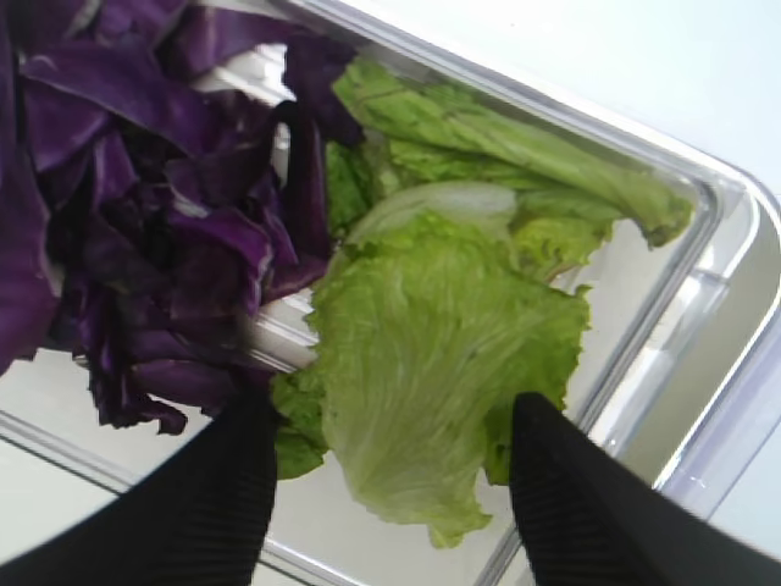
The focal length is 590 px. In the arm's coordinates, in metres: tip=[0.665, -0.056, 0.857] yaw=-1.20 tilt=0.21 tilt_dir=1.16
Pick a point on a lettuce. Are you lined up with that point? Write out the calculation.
Lettuce: at (439, 354)
Where the gripper would land: (408, 383)
Error right in the image: about 0.007 m
Error up in the image: about 0.008 m
Image right, in the arm's axes = (cos(yaw), sin(yaw)) = (cos(-1.20), sin(-1.20)) = (0.362, -0.932)
Image up, in the arm's axes = (-sin(yaw), cos(yaw)) = (0.932, 0.362)
Move = error right * image right + error up * image up = 0.007 * (0.362, -0.932) + 0.008 * (0.932, 0.362) = (0.010, -0.004) m
Goal = tip + move = (0.665, -0.056) + (0.010, -0.004) = (0.675, -0.060) m
Distance to move = sqrt(0.010^2 + (-0.004)^2) = 0.011 m
Lined up (within 0.02 m)? 0.011 < 0.02, so yes
